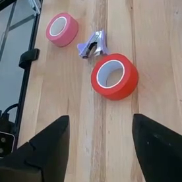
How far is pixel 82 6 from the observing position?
0.416 m

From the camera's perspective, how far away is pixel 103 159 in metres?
0.276

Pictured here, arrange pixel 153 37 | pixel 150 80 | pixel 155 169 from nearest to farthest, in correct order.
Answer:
pixel 155 169 < pixel 150 80 < pixel 153 37

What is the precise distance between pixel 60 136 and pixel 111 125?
214mm

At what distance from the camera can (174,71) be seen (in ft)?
0.871

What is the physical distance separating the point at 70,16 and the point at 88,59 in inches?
3.89

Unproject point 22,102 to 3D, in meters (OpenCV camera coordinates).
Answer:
(-0.135, 0.023, 0.417)

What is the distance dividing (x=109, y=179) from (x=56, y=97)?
0.162m

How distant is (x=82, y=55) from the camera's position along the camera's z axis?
1.108 ft

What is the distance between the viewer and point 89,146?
0.295m

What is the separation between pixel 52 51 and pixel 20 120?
0.148 metres

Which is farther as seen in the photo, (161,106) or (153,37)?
(153,37)

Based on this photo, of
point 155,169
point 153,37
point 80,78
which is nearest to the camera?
point 155,169

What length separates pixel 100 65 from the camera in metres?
0.302

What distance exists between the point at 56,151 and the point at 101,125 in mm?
227

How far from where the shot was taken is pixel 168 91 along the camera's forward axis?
0.261 meters

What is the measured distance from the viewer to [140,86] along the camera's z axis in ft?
0.932

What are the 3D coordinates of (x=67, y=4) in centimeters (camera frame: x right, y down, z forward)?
(-5.0, -18.5, 45.1)

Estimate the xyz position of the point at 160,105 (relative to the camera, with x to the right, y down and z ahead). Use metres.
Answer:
(0.083, 0.017, 0.261)

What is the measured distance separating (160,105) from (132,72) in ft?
0.178

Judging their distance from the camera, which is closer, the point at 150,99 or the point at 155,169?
the point at 155,169

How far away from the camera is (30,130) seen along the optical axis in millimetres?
373

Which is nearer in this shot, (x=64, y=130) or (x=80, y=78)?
(x=64, y=130)
